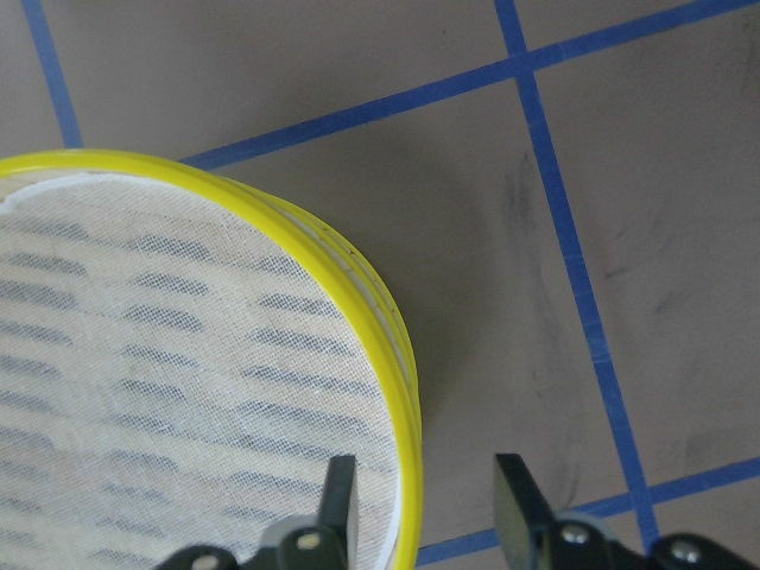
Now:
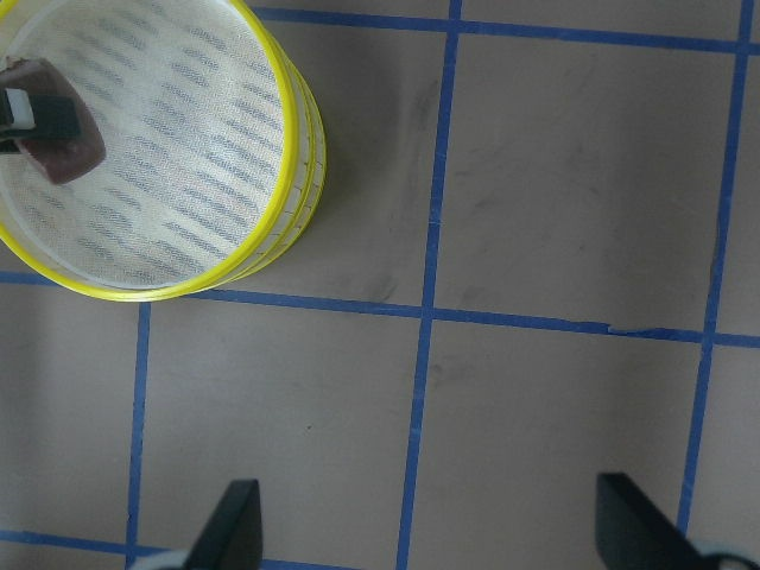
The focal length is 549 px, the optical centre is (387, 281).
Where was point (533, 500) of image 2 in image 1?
out of view
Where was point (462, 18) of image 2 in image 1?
[529, 47]
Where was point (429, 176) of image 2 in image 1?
[567, 295]
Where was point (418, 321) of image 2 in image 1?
[632, 515]
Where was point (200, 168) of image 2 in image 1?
[237, 468]
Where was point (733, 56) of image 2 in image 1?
out of view
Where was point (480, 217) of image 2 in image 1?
[668, 327]
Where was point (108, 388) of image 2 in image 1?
out of view
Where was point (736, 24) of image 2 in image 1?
out of view
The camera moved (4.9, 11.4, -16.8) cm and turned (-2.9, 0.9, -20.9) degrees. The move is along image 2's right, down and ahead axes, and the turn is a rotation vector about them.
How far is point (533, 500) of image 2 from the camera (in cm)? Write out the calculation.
In image 1: out of view, so can't triangulate
Estimated depth ≈ 47.8 cm
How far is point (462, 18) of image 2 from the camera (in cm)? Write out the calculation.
In image 1: (529, 47)
Lens distortion: small
With the camera's turn undone = (529, 47) rotated by (2.9, -0.9, 20.9) degrees = (603, 82)
Disparity in x = 603 - 462 = 141 px
Pixels from centre = 603 - 387 = 216 px
Depth = (focal length × move right - pixels from centre × move ahead) / disparity = (549 × 4.9 - 216 × (-16.8)) / 141 = (2690.1 - (-3628.8)) / 141 = 6318.9 / 141 = 44.8 cm
